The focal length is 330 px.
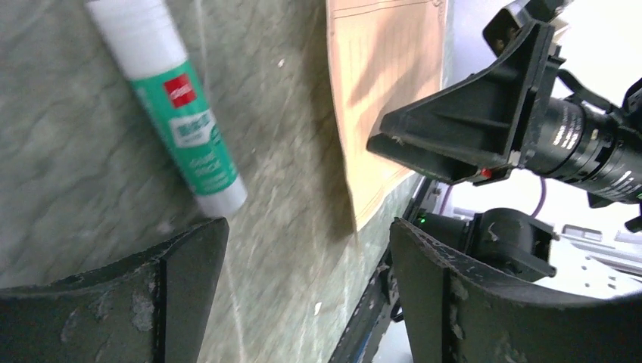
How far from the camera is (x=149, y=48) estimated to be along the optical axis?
0.095 metres

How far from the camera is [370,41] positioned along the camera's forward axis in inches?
9.61

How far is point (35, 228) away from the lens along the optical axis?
9.3 centimetres

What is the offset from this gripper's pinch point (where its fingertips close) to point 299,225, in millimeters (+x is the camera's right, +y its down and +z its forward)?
(-7, 10, 63)

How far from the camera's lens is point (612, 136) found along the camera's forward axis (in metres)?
0.227

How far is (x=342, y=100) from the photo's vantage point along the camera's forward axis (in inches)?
8.94

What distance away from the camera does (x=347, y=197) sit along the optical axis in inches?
10.46

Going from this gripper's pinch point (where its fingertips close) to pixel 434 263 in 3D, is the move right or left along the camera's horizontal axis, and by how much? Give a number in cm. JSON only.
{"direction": "right", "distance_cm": 3.8}

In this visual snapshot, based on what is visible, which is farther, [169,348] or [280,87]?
[280,87]

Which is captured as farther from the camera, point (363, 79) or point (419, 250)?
point (363, 79)

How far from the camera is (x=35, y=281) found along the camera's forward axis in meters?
0.095

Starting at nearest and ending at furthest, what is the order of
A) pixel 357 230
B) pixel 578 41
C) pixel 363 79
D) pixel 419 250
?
pixel 419 250, pixel 363 79, pixel 357 230, pixel 578 41

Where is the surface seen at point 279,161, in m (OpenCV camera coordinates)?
(-0.023, -0.012, 0.183)

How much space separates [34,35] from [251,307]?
5.99 inches

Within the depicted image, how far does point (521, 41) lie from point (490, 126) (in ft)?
0.193

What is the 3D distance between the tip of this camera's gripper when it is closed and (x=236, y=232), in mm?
39

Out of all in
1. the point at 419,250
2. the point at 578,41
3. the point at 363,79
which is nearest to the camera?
the point at 419,250

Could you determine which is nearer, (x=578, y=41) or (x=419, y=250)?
(x=419, y=250)

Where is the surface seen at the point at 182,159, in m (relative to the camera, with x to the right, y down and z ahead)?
(-0.049, -0.009, 0.116)

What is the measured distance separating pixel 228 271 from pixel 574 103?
26.6 centimetres

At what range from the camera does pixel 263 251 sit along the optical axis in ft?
0.607

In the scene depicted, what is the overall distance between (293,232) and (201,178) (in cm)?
9.5

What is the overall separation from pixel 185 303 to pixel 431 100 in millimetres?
190

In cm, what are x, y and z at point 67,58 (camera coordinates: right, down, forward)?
(-7.2, -3.6, 9.2)

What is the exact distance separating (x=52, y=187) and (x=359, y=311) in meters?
0.300

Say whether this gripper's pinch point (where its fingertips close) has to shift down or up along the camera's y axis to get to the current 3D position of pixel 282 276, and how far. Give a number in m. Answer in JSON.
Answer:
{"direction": "down", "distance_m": 0.041}

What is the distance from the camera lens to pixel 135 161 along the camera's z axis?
0.375ft
